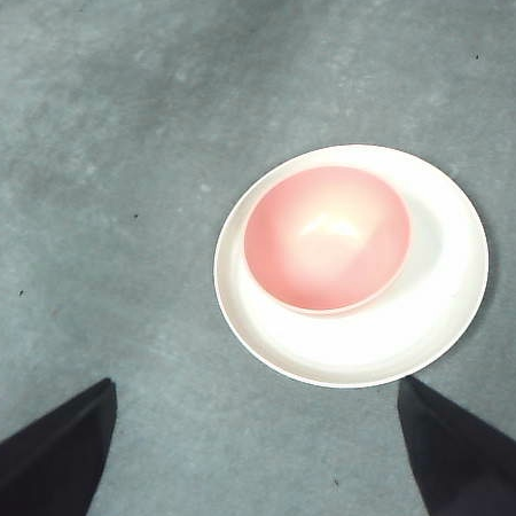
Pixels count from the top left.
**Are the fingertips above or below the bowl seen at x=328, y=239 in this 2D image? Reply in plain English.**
In the 2D image, the fingertips are below the bowl seen at x=328, y=239.

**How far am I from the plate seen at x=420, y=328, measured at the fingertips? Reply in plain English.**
The plate lies roughly 27.6 cm from the fingertips.

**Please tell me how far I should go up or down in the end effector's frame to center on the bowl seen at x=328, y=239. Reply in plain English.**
The TCP, moving up or down in the end effector's frame to center on the bowl seen at x=328, y=239, needs to go 5.8 cm down.

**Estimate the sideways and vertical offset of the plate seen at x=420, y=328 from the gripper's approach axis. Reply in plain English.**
The alignment correction needed for the plate seen at x=420, y=328 in the end effector's frame is 11.7 cm to the right and 10.2 cm down.

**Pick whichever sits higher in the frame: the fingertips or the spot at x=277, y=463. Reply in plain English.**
The fingertips are higher in the frame.

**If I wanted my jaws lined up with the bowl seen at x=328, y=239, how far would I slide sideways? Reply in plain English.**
Relative to the jaws, the side-to-side position of the bowl is 5.9 cm to the right.

